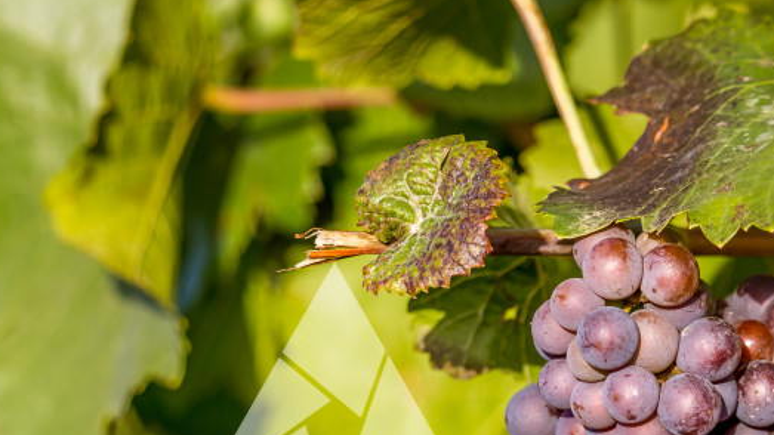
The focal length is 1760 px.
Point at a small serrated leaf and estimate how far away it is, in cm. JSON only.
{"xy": [431, 212], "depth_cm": 35.9}
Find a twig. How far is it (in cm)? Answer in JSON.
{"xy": [545, 56], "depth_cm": 41.4}
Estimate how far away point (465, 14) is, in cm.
47.6
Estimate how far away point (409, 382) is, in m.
0.551
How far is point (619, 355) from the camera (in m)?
0.355
